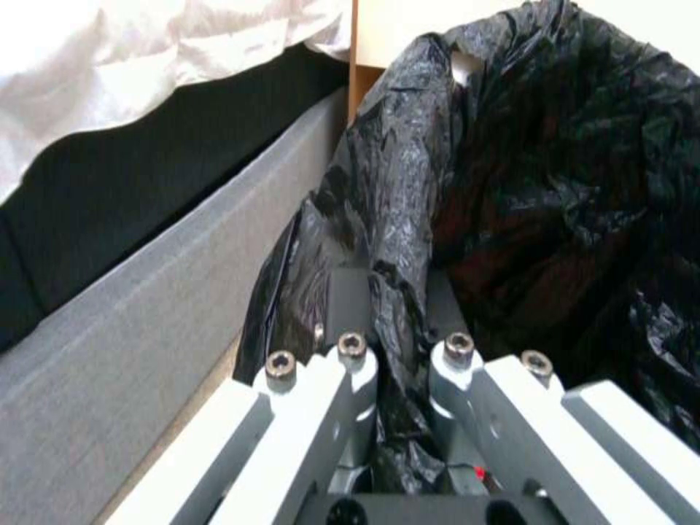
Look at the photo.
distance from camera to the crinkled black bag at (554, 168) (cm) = 17.7
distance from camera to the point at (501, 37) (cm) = 13.4
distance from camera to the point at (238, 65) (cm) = 45.3
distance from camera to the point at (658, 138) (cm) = 15.7
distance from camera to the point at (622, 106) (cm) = 15.6
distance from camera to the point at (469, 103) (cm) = 13.0
